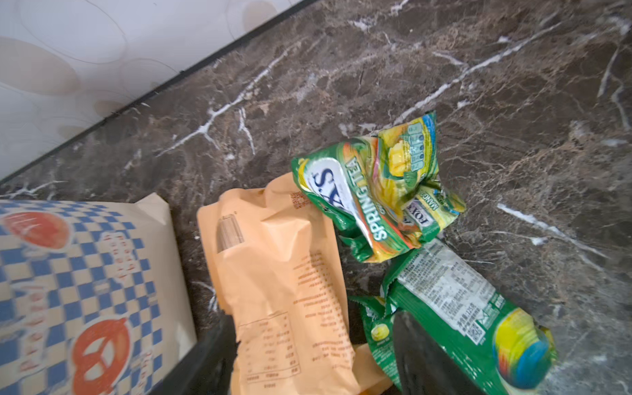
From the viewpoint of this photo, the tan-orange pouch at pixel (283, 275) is 23.9 cm away.
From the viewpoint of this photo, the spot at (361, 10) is 28.5 cm away.
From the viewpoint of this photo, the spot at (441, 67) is 24.9 cm away.
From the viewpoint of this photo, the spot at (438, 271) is 20.6 cm away.
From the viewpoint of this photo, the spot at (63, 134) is 47.0 cm away.
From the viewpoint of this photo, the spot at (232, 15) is 34.0 cm away.
